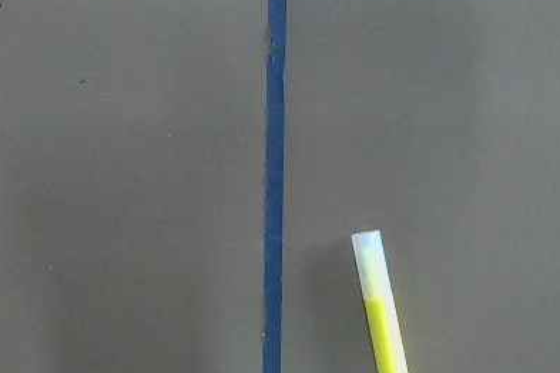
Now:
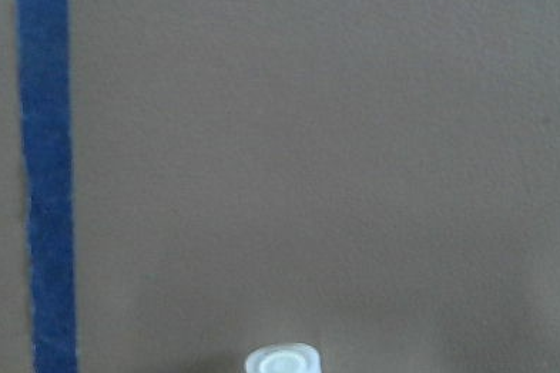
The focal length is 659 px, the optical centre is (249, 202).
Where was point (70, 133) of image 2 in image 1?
[282, 150]
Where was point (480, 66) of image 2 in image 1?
[426, 117]
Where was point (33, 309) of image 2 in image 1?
[265, 222]
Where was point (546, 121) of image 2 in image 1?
[452, 134]
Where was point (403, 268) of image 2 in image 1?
[409, 194]
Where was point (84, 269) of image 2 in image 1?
[286, 203]
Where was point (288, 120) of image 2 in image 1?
[361, 140]
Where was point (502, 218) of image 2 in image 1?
[443, 171]
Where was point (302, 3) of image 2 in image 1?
[362, 100]
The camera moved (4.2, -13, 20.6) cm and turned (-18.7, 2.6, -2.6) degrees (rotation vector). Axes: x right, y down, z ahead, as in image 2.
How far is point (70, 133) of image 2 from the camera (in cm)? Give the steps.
Match in image 1: (282, 150)
Lens distortion: small
With the camera's turn undone = (282, 150) rotated by (18.7, -2.6, 2.6) degrees = (261, -79)
Parallax in y = -79 − 133 = -212 px
Pixels from centre = -79 − 202 = -281 px
Depth = (focal length × move down − pixels from centre × move ahead) / parallax = (659 × (-13) − (-281) × 20.6) / (-212) = (-8567 − (-5788.6)) / (-212) = -2778.4 / (-212) = 13.1 cm
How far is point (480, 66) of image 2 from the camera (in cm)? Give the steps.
Match in image 1: (426, 117)
Lens distortion: small
With the camera's turn undone = (426, 117) rotated by (18.7, -2.6, 2.6) degrees = (419, -109)
Parallax in y = -109 − 66 = -175 px
Pixels from centre = -109 − 202 = -311 px
Depth = (focal length × move down − pixels from centre × move ahead) / parallax = (659 × (-13) − (-311) × 20.6) / (-175) = (-8567 − (-6406.6)) / (-175) = -2160.4 / (-175) = 12.3 cm
